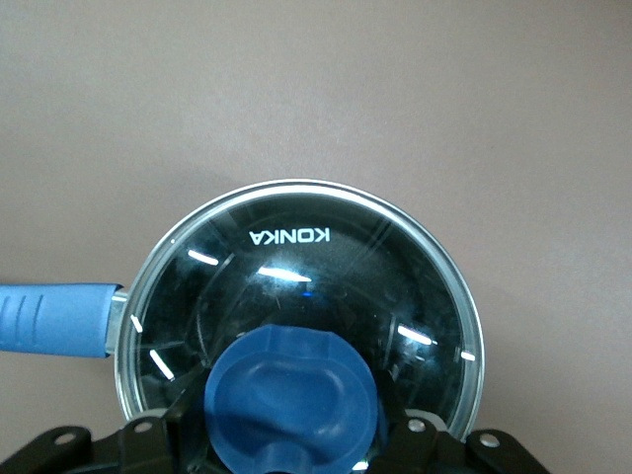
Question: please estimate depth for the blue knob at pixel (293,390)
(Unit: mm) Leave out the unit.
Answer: 132

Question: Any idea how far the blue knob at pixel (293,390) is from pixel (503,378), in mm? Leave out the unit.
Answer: 204

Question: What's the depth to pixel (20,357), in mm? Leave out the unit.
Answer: 270

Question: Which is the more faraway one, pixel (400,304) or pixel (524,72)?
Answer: pixel (524,72)

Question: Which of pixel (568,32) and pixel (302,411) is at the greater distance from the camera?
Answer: pixel (568,32)

